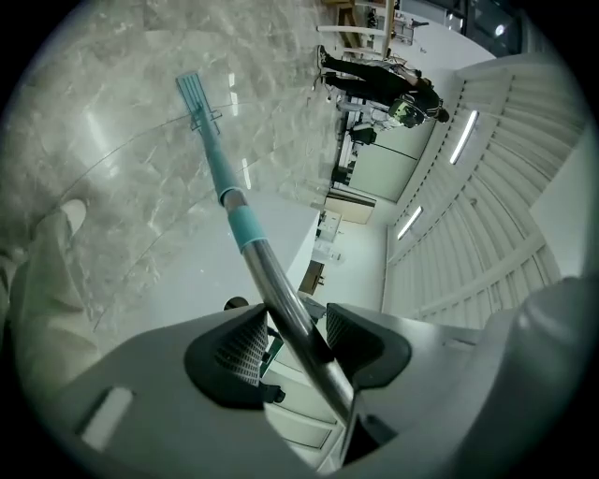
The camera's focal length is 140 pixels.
Q1. What's the depth of the surface at (x=344, y=258) in this frame? Answer in a sentence.
A1. The surface at (x=344, y=258) is at a depth of 4.25 m.

Q2. Which of the surface at (x=327, y=286) and the surface at (x=328, y=229) is at the greater distance from the camera? Answer in a sentence.
A2. In this photo, of the surface at (x=327, y=286) and the surface at (x=328, y=229), the more distant one is the surface at (x=328, y=229).

Q3. Say how far the surface at (x=327, y=286) is from the surface at (x=328, y=229). Answer in a sentence.
A3. Measured in 3D, the distance from the surface at (x=327, y=286) to the surface at (x=328, y=229) is 1.78 m.

Q4. Depth reading at the surface at (x=325, y=220)? Answer in a sentence.
A4. In this image, the depth of the surface at (x=325, y=220) is roughly 4.65 m.

